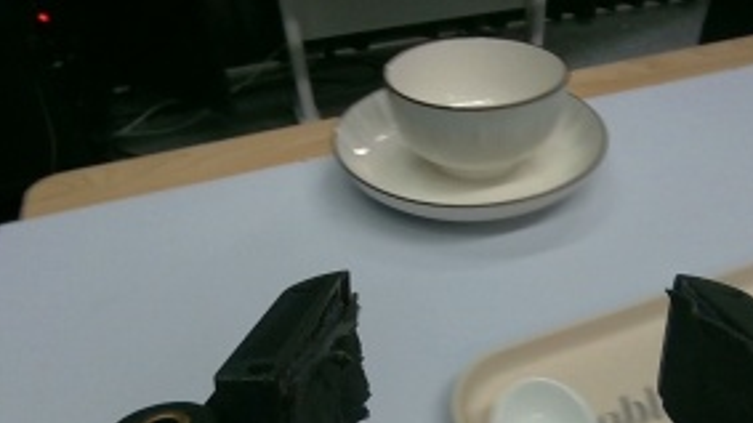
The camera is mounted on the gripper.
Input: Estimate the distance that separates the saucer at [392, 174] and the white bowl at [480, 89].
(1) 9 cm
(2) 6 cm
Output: (1) 9 cm
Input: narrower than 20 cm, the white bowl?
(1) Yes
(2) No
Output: (1) Yes
